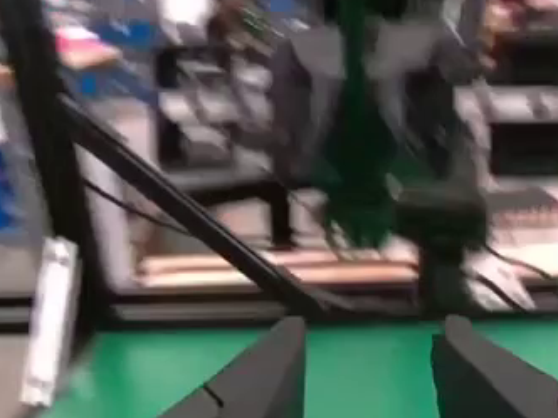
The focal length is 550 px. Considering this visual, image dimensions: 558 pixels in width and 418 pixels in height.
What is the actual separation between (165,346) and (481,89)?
0.415 m

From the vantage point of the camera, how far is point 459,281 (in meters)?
0.521

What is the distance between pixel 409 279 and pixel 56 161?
370mm

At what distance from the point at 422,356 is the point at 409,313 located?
58 mm

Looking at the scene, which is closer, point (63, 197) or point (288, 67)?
point (288, 67)

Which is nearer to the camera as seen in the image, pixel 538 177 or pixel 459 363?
pixel 459 363

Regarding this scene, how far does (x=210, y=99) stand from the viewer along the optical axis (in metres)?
0.244

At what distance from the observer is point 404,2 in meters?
0.236

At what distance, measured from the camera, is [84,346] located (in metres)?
0.545

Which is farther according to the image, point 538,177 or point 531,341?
point 531,341

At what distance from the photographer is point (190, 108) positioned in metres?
0.244

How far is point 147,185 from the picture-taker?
518mm

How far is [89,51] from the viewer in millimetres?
2721

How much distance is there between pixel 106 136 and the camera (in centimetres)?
50.0

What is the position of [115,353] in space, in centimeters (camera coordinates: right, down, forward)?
(-15.7, 14.0, 53.0)

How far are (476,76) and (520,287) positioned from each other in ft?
1.310

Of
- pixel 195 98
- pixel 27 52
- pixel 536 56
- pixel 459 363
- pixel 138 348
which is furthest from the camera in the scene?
pixel 138 348

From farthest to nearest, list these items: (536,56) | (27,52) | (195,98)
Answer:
(27,52) → (195,98) → (536,56)

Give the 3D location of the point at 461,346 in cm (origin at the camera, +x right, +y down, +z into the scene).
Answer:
(3.0, 2.3, 8.6)

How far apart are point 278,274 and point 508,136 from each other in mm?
345

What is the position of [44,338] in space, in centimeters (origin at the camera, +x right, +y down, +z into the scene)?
(-21.1, 11.7, 49.9)

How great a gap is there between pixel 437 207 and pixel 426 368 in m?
0.145

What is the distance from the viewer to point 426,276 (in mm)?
529
